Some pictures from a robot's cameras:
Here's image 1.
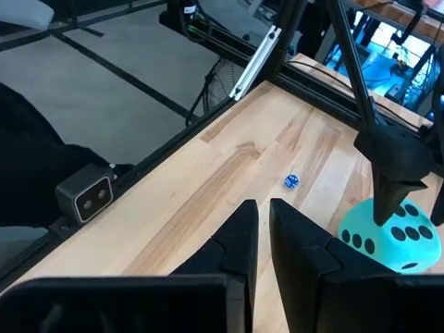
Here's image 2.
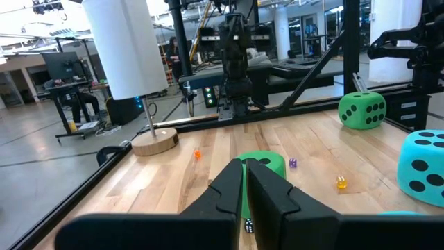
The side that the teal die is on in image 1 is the right.
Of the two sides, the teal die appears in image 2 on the right.
